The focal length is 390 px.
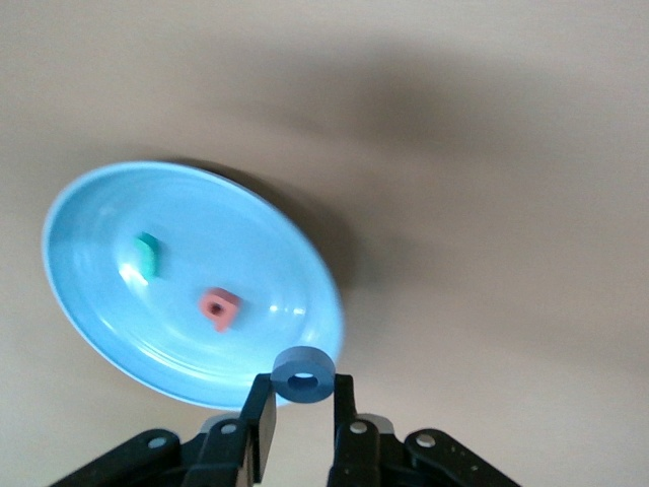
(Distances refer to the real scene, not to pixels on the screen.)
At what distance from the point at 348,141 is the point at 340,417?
137 millimetres

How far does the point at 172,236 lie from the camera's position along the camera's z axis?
0.826ft

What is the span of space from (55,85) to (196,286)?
0.142 metres

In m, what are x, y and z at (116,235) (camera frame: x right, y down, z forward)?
(-0.139, -0.008, 0.257)

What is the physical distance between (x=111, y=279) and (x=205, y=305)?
0.233 ft

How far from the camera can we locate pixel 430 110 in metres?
0.192

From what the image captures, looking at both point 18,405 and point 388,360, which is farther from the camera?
point 18,405

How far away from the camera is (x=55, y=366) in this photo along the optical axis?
35.8 centimetres

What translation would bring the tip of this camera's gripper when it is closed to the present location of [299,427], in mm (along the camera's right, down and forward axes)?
(-14, 97, 182)

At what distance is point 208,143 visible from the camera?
22.0cm

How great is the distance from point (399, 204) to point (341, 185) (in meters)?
0.034

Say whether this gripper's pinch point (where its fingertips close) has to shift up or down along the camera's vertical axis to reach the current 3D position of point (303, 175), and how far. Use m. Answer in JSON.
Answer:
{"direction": "up", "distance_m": 0.103}

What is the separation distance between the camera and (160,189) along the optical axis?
232 millimetres

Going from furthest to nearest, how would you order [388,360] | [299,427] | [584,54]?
[299,427], [388,360], [584,54]

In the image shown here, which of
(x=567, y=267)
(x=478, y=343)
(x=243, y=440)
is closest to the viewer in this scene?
(x=243, y=440)

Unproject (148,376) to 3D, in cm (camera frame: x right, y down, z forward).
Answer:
(-13.8, 10.0, 30.2)

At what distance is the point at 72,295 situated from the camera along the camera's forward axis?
27.1cm

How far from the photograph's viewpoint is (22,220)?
272 millimetres

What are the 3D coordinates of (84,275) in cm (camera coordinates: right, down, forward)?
(-16.8, 1.9, 26.9)

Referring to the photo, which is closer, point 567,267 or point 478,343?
point 567,267

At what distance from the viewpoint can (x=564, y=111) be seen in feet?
0.598

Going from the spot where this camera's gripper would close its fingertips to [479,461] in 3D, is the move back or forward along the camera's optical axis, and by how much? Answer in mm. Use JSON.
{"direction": "back", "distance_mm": 64}

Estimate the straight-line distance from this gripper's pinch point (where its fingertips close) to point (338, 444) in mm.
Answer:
57

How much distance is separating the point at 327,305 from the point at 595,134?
16.5cm

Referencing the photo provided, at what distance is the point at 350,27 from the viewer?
179mm

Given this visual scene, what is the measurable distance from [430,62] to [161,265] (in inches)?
8.10

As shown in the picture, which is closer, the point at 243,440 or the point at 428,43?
the point at 243,440
